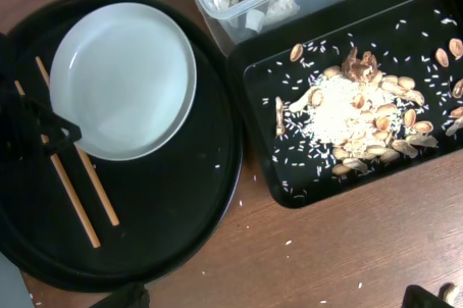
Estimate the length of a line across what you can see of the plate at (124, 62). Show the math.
Physical span: about 18.4 cm
Edges: (81, 19), (167, 140)
Span in the image = sqrt((167 - 81)^2 + (140 - 19)^2) = 148 px
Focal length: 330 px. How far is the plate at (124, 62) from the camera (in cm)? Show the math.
Distance = focal length * physical span / span in the image = 330 * 18.4 / 148 = 41.0 cm
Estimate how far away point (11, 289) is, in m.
0.40
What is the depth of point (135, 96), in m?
0.41
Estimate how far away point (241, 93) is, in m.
0.38
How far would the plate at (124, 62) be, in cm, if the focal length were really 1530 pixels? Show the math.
Distance = focal length * physical span / span in the image = 1530 * 18.4 / 148 = 190.2 cm
